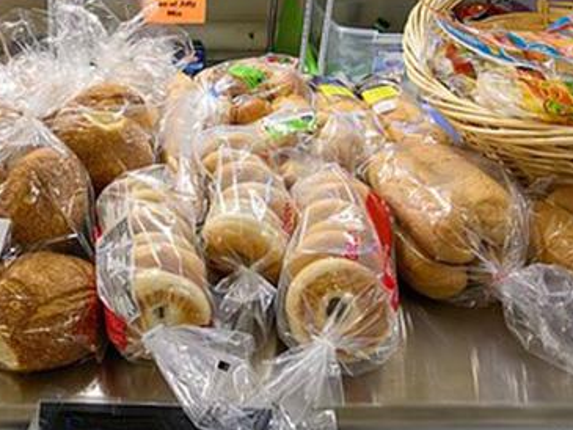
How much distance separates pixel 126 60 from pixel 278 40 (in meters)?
2.29

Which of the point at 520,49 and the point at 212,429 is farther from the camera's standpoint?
the point at 520,49

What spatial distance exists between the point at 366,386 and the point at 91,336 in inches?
10.6

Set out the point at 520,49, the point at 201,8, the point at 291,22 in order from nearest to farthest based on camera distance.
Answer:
the point at 520,49 → the point at 201,8 → the point at 291,22

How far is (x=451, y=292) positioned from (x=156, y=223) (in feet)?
1.12

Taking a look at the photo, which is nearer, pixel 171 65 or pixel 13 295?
pixel 13 295

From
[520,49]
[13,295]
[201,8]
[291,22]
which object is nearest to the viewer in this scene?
[13,295]

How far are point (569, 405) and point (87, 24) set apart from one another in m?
0.83

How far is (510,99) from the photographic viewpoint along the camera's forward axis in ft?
2.95

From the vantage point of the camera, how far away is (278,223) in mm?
805

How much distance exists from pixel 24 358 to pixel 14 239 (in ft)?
0.41

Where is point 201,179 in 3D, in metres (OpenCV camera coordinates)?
(-0.10, -0.04, 0.86)

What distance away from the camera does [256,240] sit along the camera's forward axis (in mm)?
777

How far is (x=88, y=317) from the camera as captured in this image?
72 centimetres

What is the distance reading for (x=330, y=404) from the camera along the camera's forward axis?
749mm

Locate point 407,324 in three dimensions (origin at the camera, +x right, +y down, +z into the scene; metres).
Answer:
(0.12, 0.11, 0.88)

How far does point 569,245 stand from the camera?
2.86 ft

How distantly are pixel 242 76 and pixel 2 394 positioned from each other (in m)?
0.58

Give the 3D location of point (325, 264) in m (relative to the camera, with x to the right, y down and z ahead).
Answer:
(0.03, 0.04, 0.74)

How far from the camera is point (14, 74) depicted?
1.01 meters

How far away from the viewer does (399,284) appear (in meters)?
0.93

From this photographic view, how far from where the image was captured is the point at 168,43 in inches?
48.2

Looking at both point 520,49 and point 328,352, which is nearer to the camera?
point 328,352
